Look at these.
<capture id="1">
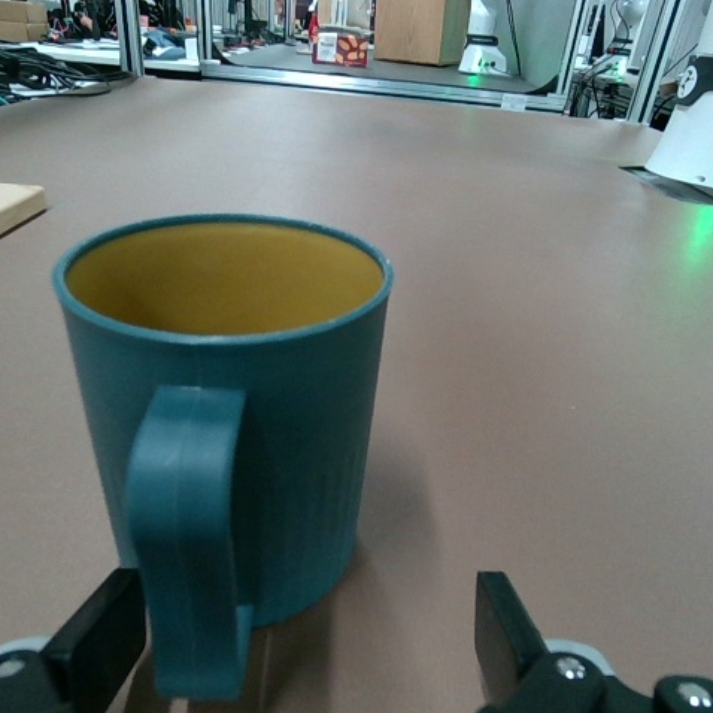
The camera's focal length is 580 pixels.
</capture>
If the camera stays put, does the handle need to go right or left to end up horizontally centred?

Right.

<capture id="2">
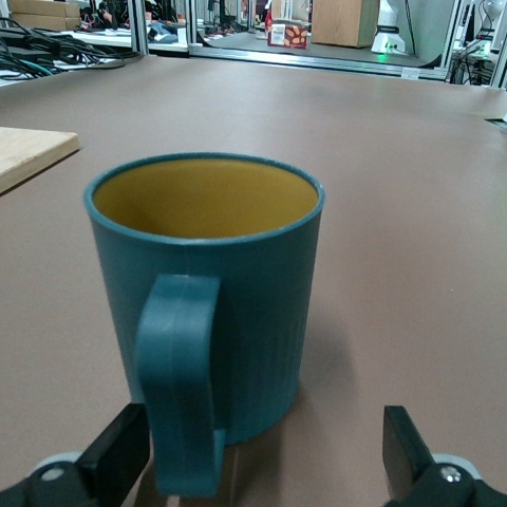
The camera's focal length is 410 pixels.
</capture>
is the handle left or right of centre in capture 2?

Left.

